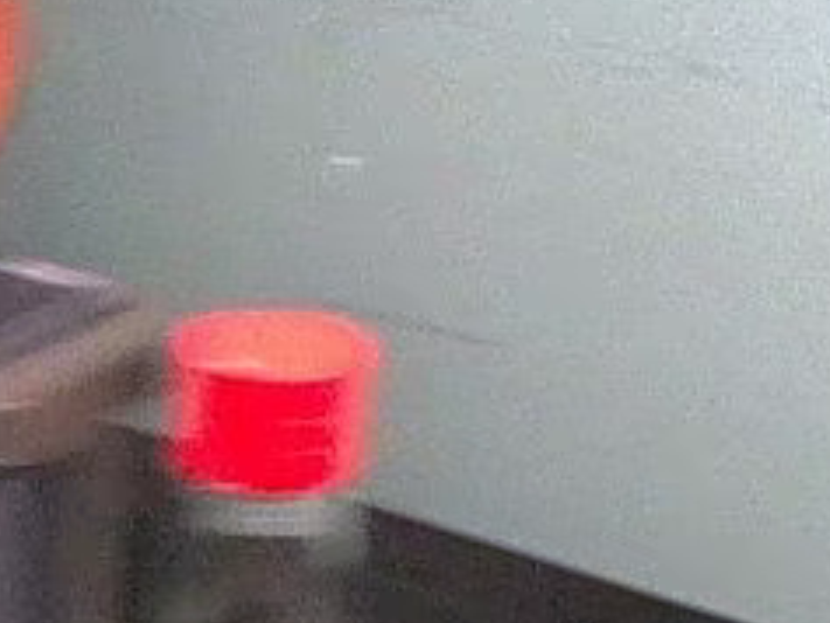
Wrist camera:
In reality, the red cap @ (274, 383) is 3.2 centimetres wide.
Relative to the camera, the red cap @ (274, 383) sits at a depth of 21.9 centimetres.
